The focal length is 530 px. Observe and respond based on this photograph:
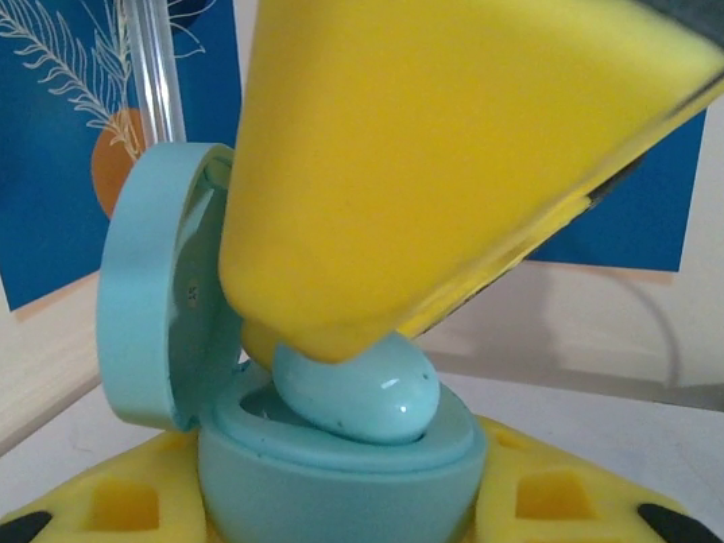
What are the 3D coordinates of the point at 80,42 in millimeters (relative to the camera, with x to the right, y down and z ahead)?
(-334, -272, 599)

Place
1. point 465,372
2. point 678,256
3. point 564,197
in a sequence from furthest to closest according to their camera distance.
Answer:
point 465,372 > point 678,256 > point 564,197

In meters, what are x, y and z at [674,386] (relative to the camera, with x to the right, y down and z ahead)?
(0.368, 0.135, 0.643)

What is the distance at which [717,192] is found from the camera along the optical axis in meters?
0.558

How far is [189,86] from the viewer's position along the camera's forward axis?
708 mm

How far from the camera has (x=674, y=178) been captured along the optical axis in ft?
1.854

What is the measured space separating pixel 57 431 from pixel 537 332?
22.41 inches

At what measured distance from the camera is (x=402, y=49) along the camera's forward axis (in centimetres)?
3.6

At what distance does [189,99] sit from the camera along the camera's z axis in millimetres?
715

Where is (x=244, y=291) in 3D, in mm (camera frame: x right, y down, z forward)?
(-12, 2, 55)

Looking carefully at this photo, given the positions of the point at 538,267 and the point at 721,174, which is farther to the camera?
the point at 538,267

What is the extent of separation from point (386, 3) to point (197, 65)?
0.742m

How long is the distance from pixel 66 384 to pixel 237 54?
18.37 inches

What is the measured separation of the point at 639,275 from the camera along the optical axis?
612mm

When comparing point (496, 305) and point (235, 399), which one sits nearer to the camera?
point (235, 399)

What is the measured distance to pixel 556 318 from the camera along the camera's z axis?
66.1 cm

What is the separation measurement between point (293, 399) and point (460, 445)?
0.020 meters

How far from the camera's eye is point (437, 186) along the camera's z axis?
41 millimetres

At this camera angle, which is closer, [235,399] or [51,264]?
[235,399]

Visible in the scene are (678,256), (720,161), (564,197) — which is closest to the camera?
(564,197)

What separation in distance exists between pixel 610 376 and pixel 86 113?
71.5 centimetres

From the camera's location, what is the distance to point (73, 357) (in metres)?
0.634
